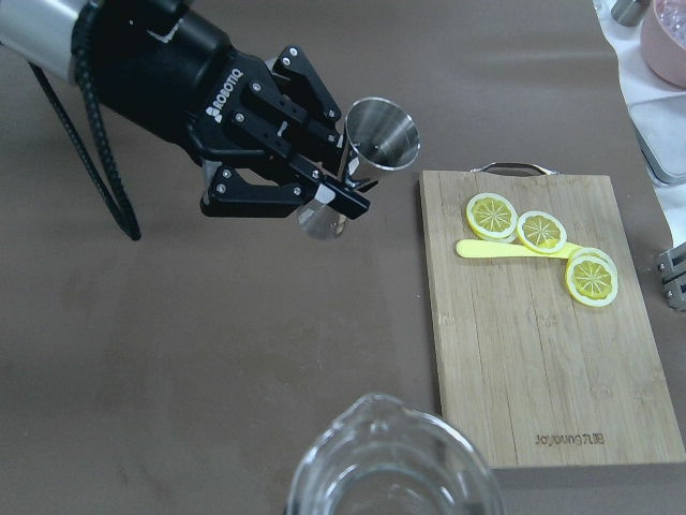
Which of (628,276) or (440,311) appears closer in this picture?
(440,311)

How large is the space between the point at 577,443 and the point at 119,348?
459 millimetres

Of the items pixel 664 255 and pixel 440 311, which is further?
pixel 664 255

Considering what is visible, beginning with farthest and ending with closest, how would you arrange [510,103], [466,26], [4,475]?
[466,26] → [510,103] → [4,475]

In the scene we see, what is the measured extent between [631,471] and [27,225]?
67.7 centimetres

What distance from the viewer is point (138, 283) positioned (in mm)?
521

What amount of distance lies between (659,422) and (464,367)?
20.5 cm

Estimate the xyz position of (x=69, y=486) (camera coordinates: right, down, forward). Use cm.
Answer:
(-24.5, 20.5, 43.9)

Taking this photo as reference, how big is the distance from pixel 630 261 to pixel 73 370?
608mm

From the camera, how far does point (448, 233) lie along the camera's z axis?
563 millimetres

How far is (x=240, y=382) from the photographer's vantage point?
1.608ft

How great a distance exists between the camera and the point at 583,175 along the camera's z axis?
61.4 centimetres

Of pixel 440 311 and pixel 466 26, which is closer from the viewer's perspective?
pixel 440 311

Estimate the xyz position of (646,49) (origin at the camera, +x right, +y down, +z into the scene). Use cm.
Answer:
(51.2, -34.9, 83.4)

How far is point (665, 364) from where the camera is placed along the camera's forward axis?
53.5 centimetres

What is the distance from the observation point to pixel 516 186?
0.60m

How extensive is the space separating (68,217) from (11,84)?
209mm

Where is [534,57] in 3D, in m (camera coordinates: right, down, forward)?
(0.273, -0.286, 0.713)

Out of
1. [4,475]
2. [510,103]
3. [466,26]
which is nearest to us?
[4,475]

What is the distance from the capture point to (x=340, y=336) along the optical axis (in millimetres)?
519

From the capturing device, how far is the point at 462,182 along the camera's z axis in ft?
1.94

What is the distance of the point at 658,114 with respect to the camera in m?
0.79

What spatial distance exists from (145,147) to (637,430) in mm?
617
